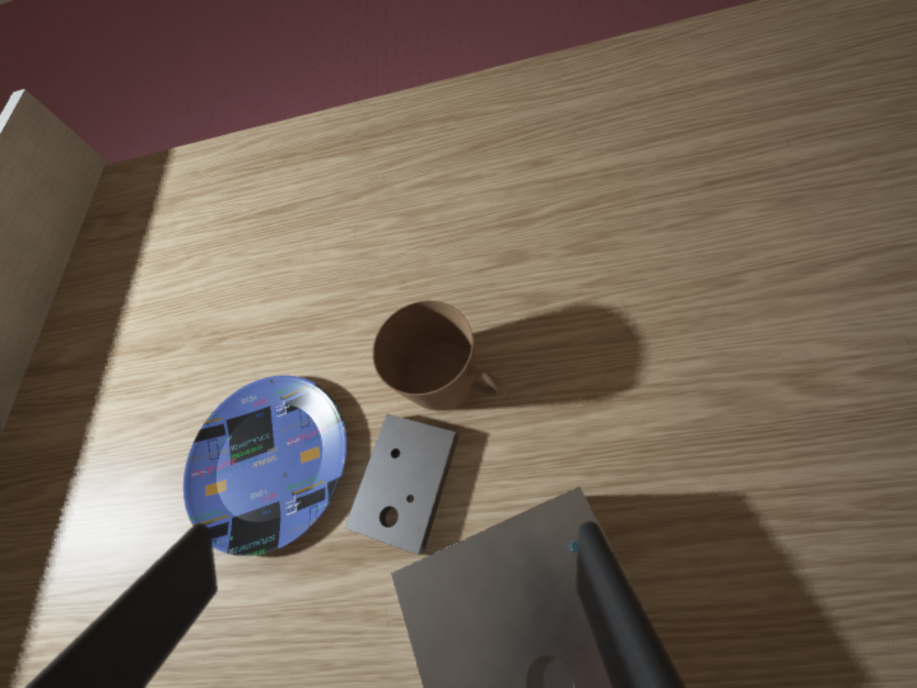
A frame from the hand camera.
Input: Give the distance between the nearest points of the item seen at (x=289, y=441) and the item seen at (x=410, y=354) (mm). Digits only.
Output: 69
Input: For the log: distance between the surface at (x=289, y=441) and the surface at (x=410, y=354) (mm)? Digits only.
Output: 157
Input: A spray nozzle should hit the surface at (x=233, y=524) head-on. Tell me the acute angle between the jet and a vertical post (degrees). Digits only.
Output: 16
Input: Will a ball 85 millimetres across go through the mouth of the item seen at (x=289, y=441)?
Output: yep
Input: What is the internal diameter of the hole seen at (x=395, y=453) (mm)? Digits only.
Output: 10
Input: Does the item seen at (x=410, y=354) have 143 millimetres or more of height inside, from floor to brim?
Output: nope
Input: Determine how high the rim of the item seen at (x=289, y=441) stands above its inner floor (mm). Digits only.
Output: 10
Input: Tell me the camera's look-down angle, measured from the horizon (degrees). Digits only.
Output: 62
